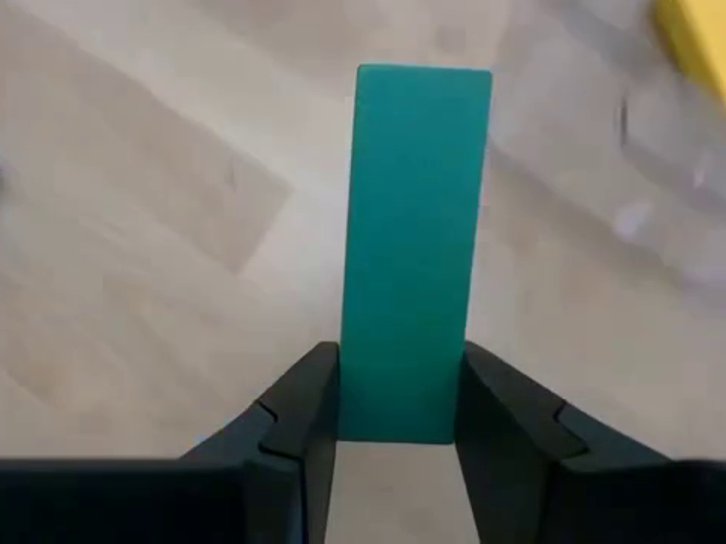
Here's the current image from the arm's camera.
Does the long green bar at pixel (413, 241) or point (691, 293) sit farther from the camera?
Point (691, 293), it's more distant.
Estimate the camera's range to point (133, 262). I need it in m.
It's 0.224 m away.
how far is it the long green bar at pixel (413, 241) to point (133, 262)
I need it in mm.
It's about 174 mm.
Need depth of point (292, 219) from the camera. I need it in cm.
That's 22.8 cm.
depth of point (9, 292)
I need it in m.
I'd say 0.222 m.
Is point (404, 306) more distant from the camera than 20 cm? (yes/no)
no
